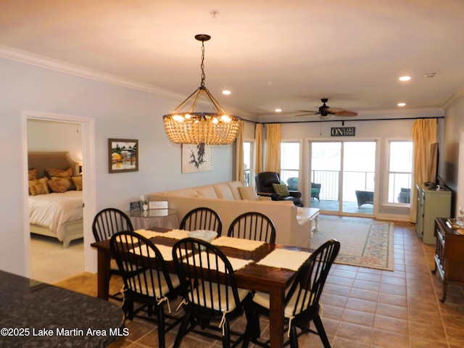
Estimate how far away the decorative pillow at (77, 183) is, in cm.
708.6
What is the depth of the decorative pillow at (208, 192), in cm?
590.6
